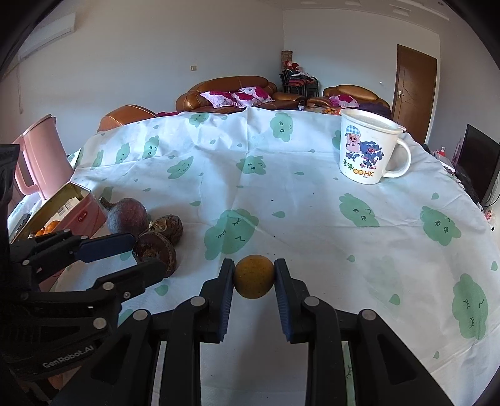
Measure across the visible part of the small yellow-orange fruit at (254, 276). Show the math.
Physical size ≈ 2.7 cm
Opposite edges: (254, 254), (254, 299)
Size in the image = 299 - 254 = 45 px
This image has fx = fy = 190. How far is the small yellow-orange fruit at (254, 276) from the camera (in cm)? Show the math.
Distance from the camera = focal length · physical size / size in the image = 190 · 2.7 / 45 = 11.4 cm
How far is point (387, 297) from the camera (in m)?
0.124
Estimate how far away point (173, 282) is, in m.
0.149
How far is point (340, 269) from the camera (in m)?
0.152
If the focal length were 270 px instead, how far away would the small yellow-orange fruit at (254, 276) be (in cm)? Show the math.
Distance from the camera = focal length · physical size / size in the image = 270 · 2.7 / 45 = 16.2 cm
